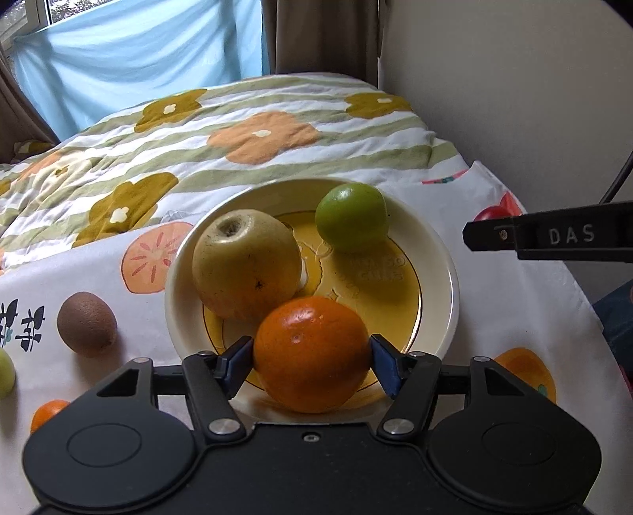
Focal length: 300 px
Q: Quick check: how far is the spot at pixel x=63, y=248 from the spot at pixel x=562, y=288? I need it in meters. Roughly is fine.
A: ~0.87 m.
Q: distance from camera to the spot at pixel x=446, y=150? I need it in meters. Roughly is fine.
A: ~0.61 m.
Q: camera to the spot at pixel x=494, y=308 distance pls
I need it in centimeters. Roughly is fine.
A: ~21 cm.
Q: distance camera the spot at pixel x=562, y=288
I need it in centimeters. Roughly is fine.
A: ~18 cm.
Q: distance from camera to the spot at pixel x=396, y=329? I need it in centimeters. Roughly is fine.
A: ~19 cm.
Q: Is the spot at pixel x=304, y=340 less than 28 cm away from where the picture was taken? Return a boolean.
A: True
